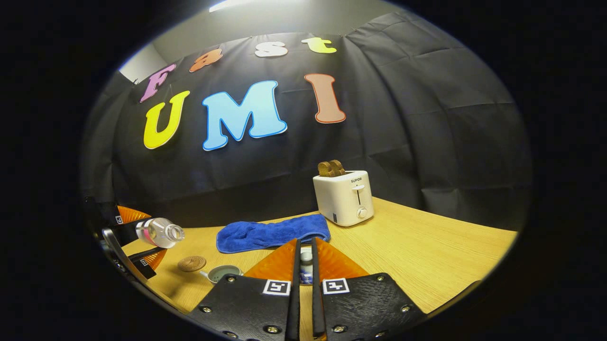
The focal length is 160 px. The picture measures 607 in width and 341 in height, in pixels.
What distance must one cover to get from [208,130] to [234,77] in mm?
386

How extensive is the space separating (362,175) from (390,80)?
1.993ft

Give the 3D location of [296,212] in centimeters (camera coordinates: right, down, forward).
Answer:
(-3.4, 18.9, 65.0)

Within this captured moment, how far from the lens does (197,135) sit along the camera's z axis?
1.839 feet

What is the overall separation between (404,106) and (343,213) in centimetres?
59.8

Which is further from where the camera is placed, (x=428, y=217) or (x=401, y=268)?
(x=428, y=217)

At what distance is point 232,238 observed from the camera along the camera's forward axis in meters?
0.397

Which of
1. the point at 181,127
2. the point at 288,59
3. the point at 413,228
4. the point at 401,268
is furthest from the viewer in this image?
the point at 288,59

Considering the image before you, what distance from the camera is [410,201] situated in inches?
22.87

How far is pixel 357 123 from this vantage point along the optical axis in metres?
0.717

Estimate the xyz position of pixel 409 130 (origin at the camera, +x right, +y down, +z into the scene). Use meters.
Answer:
(0.462, -0.221, 0.533)

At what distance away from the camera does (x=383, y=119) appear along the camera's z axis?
62.7 centimetres

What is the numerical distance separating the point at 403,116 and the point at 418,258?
0.640 metres

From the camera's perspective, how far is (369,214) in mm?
413

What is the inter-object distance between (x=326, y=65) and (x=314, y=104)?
408mm

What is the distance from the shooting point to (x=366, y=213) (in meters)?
0.402

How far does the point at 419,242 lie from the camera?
0.736 ft

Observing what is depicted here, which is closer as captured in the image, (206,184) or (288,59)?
(206,184)

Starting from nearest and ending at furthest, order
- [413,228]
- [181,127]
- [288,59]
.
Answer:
1. [413,228]
2. [181,127]
3. [288,59]

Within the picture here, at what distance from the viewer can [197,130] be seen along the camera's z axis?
0.561 metres

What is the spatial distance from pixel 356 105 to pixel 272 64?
56.5 centimetres

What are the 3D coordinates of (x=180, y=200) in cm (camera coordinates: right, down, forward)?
(-58.2, 14.0, 53.6)

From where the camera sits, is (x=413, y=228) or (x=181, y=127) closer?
(x=413, y=228)
